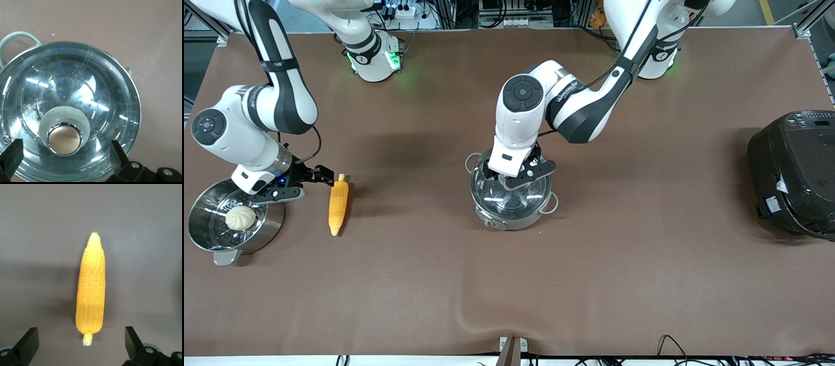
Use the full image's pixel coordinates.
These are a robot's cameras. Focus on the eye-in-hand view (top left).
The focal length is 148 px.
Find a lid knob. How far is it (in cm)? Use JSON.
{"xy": [64, 139], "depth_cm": 17.1}
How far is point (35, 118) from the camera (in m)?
0.289
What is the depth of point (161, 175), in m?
0.094
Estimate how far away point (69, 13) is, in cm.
32.6
